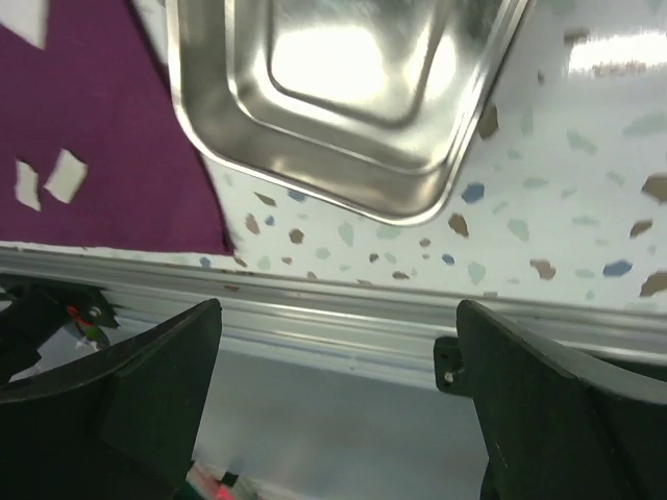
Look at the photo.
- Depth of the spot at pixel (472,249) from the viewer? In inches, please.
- Approximately 10.9 in
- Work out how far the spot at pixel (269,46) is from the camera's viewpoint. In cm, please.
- Approximately 23.3 cm
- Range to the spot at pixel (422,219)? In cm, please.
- Approximately 21.8 cm
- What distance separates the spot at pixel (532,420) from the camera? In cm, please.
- Approximately 9.0 cm
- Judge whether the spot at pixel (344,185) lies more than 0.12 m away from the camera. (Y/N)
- Y
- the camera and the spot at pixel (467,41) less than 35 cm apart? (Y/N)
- Y
